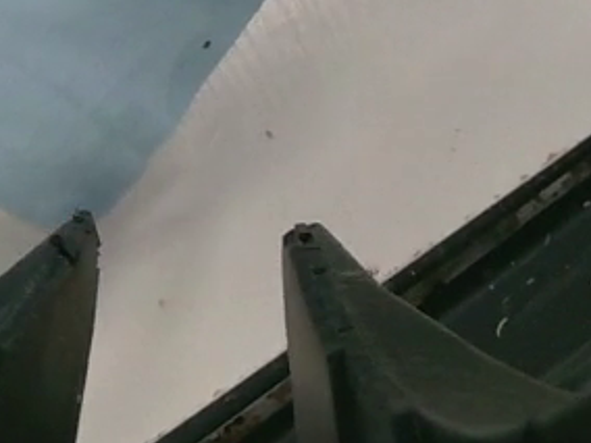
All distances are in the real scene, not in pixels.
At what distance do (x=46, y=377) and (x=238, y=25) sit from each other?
9.9cm

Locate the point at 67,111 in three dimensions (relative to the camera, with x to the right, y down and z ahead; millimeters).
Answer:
(-48, -23, 167)

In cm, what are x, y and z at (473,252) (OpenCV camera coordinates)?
(4.8, 0.8, 23.0)

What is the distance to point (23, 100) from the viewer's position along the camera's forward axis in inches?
6.38

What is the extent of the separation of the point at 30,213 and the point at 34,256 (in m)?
0.05

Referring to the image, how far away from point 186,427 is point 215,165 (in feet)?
0.23

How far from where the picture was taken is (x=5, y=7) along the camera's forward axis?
153mm

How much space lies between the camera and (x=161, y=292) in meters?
0.19

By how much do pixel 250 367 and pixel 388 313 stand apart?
0.377ft

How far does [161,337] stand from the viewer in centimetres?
19.7

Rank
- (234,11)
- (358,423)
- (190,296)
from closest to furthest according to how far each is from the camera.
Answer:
(358,423) → (234,11) → (190,296)

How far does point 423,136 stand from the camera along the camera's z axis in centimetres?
20.7

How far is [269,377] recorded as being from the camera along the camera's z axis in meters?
0.22

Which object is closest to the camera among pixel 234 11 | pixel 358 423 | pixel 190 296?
pixel 358 423

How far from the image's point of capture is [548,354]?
0.840 ft

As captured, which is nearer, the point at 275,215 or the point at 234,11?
the point at 234,11

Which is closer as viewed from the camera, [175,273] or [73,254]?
[73,254]

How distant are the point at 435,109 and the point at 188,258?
0.07m

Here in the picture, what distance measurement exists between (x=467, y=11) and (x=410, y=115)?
2.9cm

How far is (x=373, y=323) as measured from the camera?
0.10m

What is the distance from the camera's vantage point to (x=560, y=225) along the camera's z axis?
240mm

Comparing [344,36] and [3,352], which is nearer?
[3,352]

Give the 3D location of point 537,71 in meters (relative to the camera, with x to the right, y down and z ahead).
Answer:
(0.063, -0.039, 0.214)
